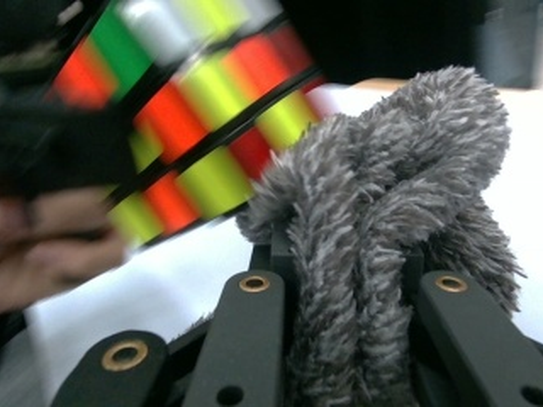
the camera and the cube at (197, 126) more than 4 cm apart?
yes
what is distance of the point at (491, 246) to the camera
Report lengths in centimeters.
8.9 cm
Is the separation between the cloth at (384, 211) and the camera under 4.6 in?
yes
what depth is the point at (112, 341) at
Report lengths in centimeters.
6.4 cm
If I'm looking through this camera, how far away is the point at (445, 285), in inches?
2.8 in
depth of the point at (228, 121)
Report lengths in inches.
3.6 in
